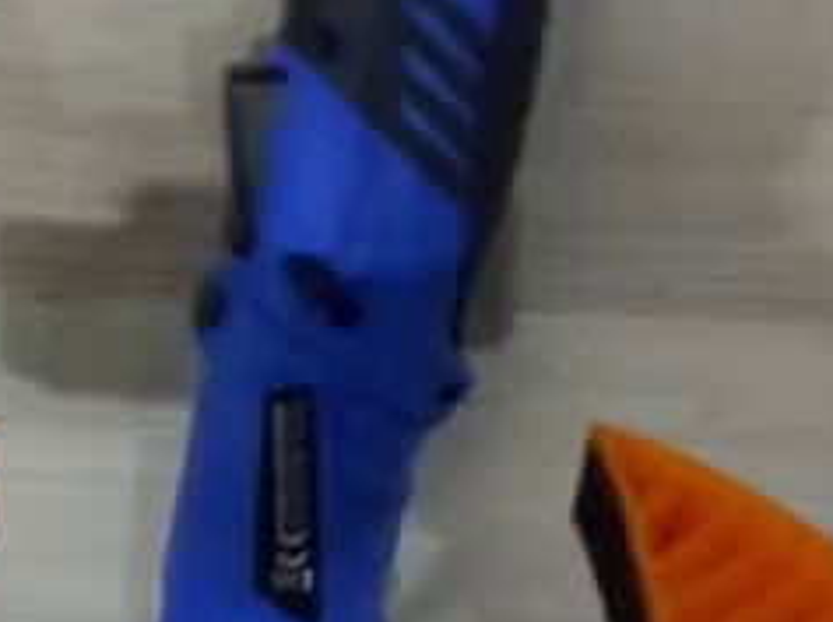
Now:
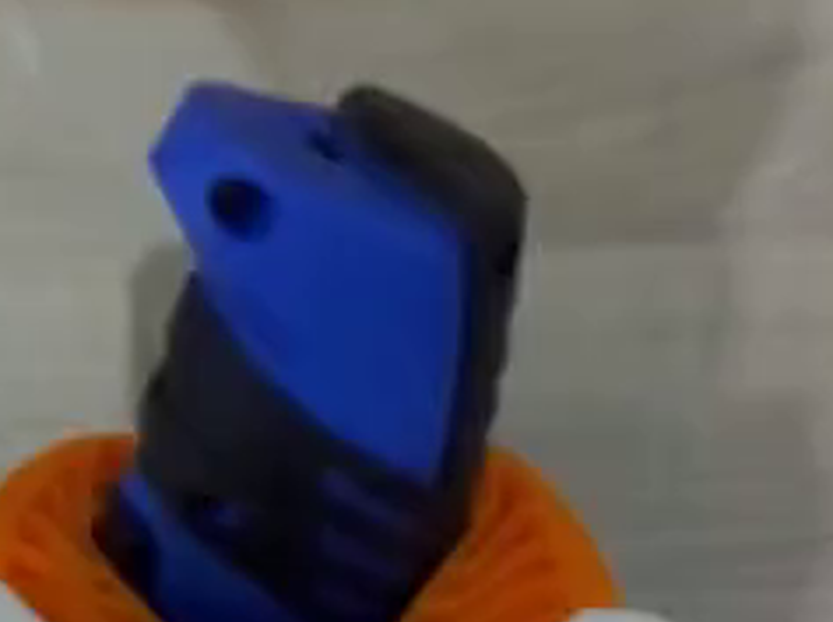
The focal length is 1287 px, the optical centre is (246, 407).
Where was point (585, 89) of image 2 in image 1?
out of view
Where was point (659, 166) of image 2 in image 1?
out of view
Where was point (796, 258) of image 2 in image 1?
out of view
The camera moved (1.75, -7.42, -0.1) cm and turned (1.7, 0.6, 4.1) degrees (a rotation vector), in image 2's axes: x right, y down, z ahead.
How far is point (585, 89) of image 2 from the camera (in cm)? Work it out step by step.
Same point in image 1: out of view, so can't triangulate
Depth ~ 23.3 cm
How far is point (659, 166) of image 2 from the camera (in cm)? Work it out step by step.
Same point in image 1: out of view, so can't triangulate
Depth ~ 23.9 cm
